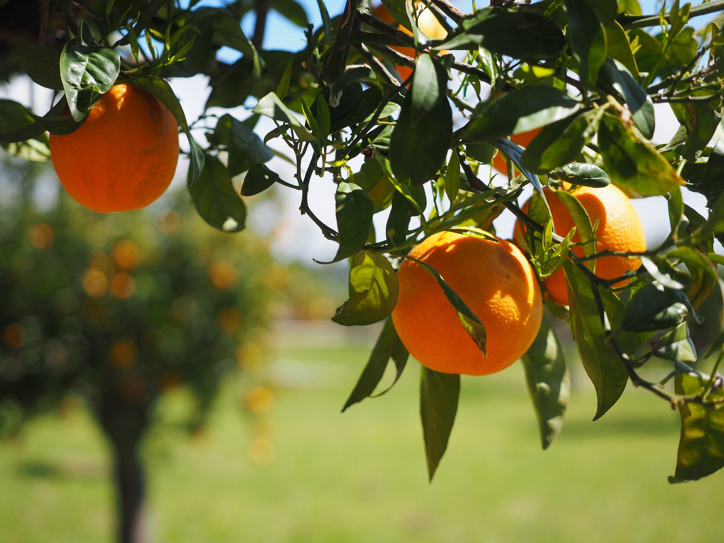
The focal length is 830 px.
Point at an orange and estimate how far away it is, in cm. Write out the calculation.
Location: (480, 292)
Edge pixels: (397, 304), (542, 302)
Apparent size = sqrt((542 - 397)^2 + (304 - 302)^2) = 145 px
Physical size: about 7.7 cm
Depth = focal length * physical size / apparent size = 830 * 7.7 / 145 = 44.1 cm
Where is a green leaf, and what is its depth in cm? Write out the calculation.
Location: (595, 338)
Edge pixels: (569, 260), (614, 403)
Apparent size = sqrt((614 - 569)^2 + (403 - 260)^2) = 150 px
Physical size: about 7.4 cm
Depth = focal length * physical size / apparent size = 830 * 7.4 / 150 = 40.9 cm
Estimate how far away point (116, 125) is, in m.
0.45
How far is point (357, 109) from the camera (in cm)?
41.6
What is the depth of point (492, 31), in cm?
34.4
